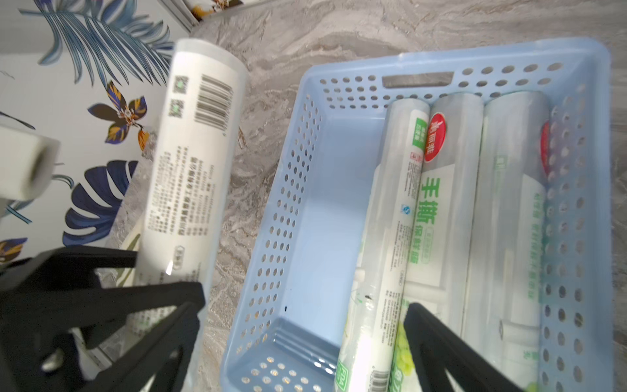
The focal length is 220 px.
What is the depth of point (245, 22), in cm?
51.2
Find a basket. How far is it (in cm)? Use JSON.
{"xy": [284, 343], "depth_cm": 27.2}
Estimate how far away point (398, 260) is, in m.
0.215
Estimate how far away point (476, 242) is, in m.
0.197
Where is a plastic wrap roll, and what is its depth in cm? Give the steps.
Location: (364, 364)
Edges: (362, 242), (408, 250)
Span in pixels = sqrt((408 - 362)^2 + (250 - 242)^2) = 47 px
Actual span: about 4.5 cm
Distance = focal length * actual span / span in pixels = 220 * 4.5 / 47 = 21.1 cm
